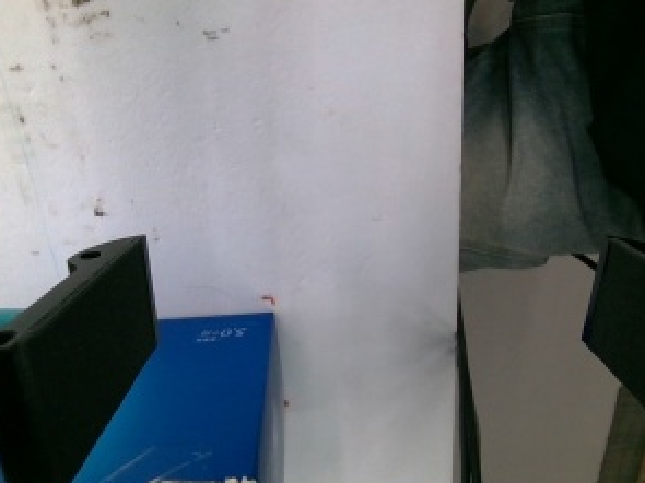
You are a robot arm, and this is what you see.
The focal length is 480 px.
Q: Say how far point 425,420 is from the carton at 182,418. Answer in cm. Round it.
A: Roughly 23 cm.
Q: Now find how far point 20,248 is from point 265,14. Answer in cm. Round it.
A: Close to 24 cm.
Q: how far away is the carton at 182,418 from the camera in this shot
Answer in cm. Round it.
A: It's about 26 cm away.
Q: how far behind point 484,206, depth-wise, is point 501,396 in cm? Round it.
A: 72 cm more distance.
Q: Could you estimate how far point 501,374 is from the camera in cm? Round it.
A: 113 cm, roughly.
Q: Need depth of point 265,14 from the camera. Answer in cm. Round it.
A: Point 265,14 sits about 30 cm away.
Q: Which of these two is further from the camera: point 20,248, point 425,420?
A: I think point 425,420.
